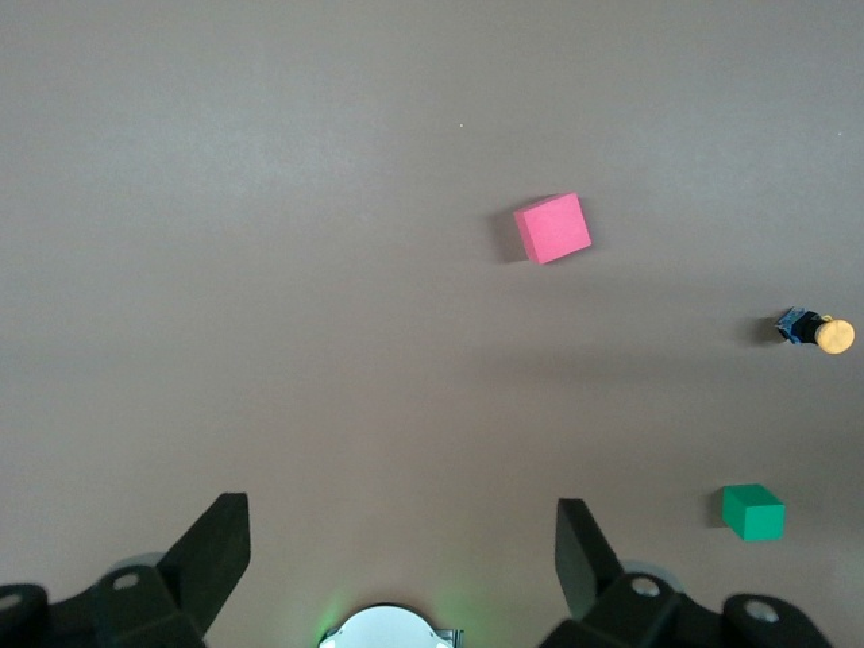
Prompt: Left or right: which way does the pink cube at (554,228) travel to reach the green cube at (753,513) in this shot?
Response: right

Prompt: Does the pink cube at (554,228) come in narrower than 30mm?
Response: No

Prompt: Which direction on screen, down or up, brings the green cube at (753,513) to the pink cube at (554,228)?
Response: up

